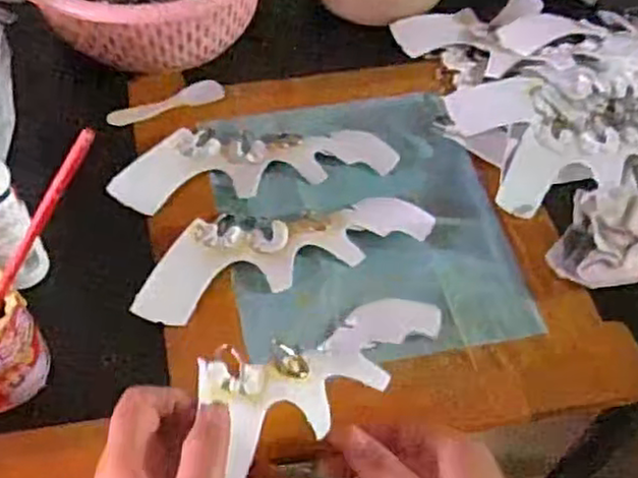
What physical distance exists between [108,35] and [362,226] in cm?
25.1

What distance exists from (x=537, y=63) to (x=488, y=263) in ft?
0.676

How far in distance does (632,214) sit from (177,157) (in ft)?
1.090

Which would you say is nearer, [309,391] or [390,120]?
[309,391]

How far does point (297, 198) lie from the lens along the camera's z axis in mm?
531

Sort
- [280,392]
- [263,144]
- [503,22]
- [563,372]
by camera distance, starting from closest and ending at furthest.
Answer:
1. [280,392]
2. [563,372]
3. [263,144]
4. [503,22]

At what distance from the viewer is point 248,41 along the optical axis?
26.13 inches

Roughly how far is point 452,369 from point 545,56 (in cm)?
31.0

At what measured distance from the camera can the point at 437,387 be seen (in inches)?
17.31

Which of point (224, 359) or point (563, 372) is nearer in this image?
point (224, 359)

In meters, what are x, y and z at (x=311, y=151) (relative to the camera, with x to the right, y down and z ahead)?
(-0.005, -0.065, 0.560)

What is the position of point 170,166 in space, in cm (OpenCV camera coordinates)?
(-11.2, -5.1, 54.0)

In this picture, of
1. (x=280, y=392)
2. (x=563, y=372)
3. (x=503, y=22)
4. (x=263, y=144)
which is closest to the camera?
(x=280, y=392)

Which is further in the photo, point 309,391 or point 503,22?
point 503,22

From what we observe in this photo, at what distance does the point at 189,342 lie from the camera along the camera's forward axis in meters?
0.451

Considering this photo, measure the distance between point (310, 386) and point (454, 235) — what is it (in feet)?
0.582

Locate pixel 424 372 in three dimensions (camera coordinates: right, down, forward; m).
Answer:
(0.068, 0.088, 0.443)

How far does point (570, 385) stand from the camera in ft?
1.497

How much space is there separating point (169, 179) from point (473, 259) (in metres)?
0.233

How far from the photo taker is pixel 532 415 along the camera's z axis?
450mm

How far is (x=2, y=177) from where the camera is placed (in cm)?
41.7

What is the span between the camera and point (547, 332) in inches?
18.58

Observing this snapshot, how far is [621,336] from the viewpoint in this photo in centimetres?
47.7
